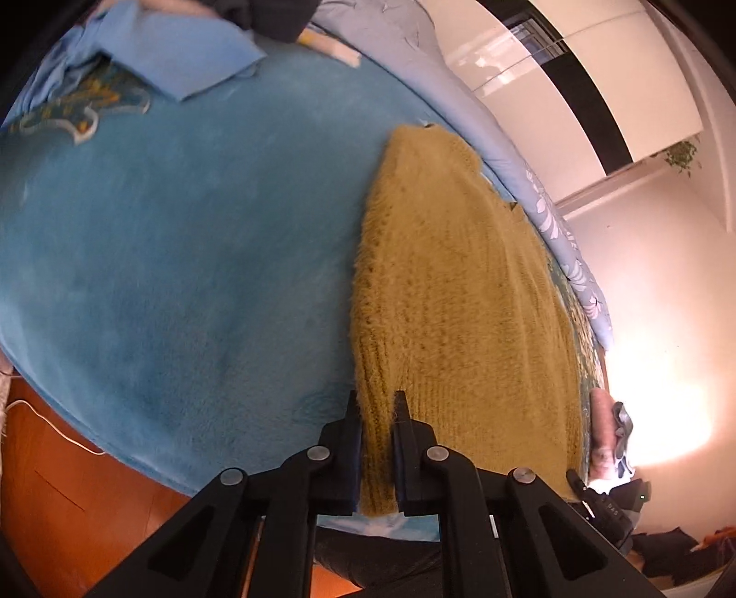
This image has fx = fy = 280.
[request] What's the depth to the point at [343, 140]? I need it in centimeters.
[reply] 21.8 cm
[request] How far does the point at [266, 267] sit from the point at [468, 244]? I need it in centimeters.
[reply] 15.1 cm
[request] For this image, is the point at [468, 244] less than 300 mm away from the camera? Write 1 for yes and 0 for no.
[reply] 1
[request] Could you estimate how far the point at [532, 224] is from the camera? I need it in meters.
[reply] 0.621 m
